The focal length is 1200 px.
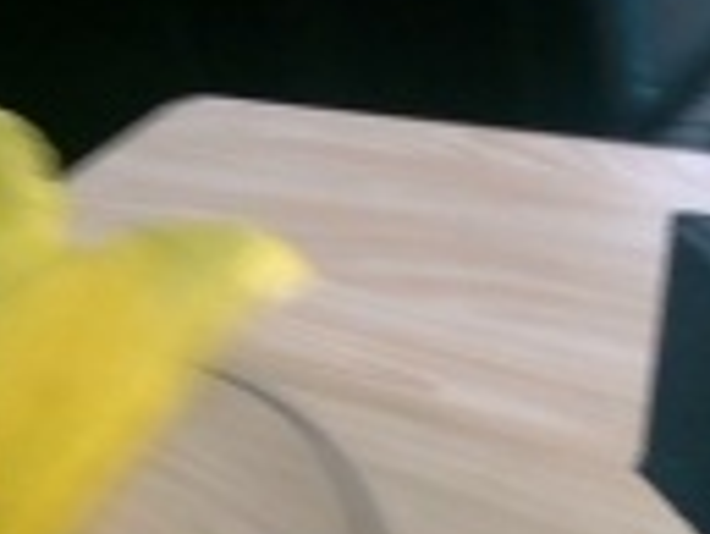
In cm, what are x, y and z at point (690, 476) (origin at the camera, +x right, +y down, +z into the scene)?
(2.6, 1.7, 10.0)

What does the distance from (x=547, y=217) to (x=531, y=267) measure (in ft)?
0.13

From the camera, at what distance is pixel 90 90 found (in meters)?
1.28

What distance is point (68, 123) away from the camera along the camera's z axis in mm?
1259

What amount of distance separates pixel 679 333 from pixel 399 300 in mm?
408

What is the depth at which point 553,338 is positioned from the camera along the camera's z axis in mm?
466

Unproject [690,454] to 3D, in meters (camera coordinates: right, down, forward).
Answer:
(0.026, 0.015, 0.100)

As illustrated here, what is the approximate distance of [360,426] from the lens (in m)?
0.45

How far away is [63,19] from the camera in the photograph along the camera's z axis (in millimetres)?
1224

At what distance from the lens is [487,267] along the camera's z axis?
0.52 meters

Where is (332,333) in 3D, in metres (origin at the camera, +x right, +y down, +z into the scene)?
(-0.011, 0.027, 0.497)

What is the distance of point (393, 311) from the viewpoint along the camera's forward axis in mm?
504

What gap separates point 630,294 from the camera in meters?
0.48

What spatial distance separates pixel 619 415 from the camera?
0.42m
